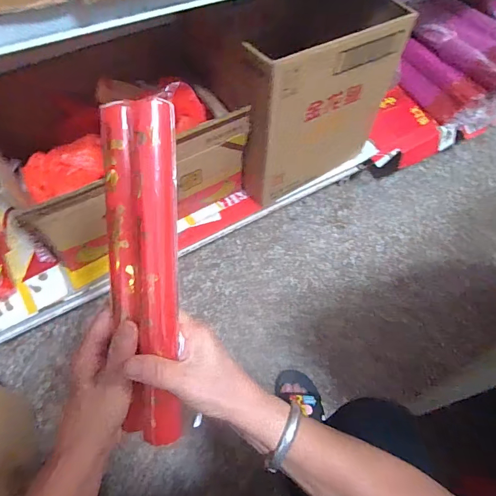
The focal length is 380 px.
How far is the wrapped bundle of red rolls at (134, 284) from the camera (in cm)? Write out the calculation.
Opposite edges: (134, 85), (146, 440)
Real size ~ 29.6 cm
Size in pixels = sqrt((146 - 134)**2 + (440 - 85)**2) = 355 px
Distance = focal length * real size / size in pixels = 380 * 29.6 / 355 = 31.7 cm
